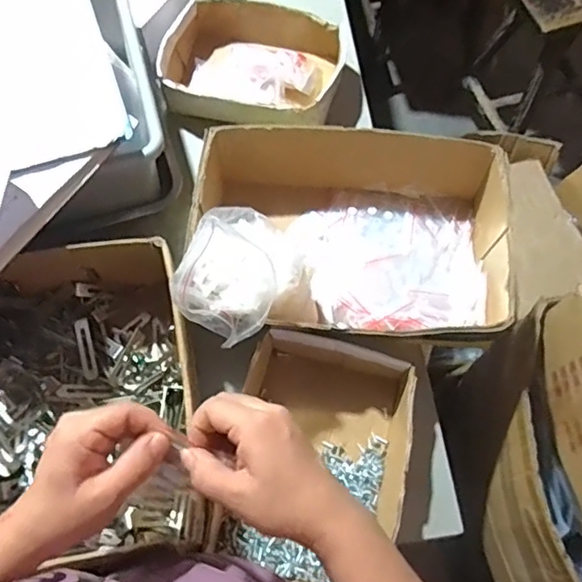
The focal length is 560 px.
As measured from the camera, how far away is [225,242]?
0.578m

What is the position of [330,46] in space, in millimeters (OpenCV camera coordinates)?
(55, -338, 770)

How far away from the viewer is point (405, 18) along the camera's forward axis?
1.657m

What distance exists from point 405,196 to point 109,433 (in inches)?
19.32

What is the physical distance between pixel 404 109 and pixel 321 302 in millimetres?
1292

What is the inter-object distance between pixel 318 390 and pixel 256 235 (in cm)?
18.9

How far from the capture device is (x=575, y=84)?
1.549m

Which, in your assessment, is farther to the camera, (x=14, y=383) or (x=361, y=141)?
(x=361, y=141)

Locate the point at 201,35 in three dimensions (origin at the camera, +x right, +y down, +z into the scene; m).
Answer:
(-0.130, -0.371, 0.812)

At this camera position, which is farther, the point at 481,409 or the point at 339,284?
the point at 481,409

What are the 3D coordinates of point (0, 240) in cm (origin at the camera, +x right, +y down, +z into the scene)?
(-27.5, -4.8, 53.0)

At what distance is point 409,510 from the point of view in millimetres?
579

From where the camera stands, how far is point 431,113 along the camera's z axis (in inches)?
68.42

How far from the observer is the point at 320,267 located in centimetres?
67.9

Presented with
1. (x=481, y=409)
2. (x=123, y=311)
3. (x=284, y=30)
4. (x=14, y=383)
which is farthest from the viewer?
(x=481, y=409)

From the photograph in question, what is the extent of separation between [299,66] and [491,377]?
21.43 inches

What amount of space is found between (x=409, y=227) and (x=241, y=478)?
16.80 inches

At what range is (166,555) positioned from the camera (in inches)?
18.16

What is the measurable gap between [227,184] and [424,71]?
1.224 metres

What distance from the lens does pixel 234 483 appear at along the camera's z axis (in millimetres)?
364

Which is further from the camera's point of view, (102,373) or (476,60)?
(476,60)

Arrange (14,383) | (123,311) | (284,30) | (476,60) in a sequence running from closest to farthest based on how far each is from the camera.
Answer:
1. (14,383)
2. (123,311)
3. (284,30)
4. (476,60)

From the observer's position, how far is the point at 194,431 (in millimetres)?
381
